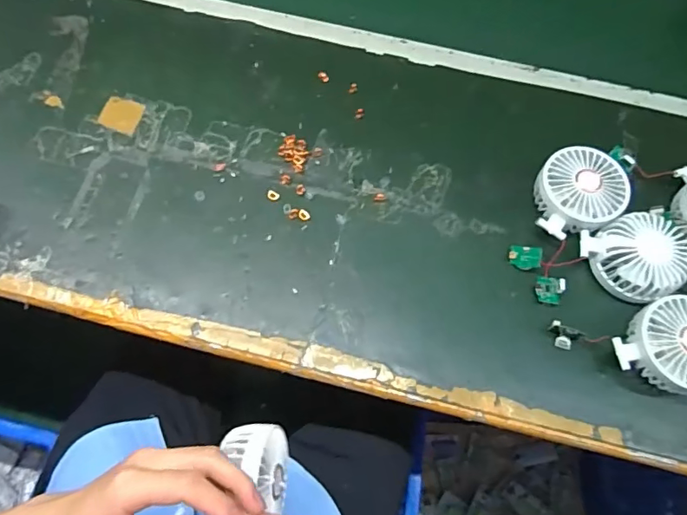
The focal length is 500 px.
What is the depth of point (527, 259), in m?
0.52
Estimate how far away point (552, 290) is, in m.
0.51
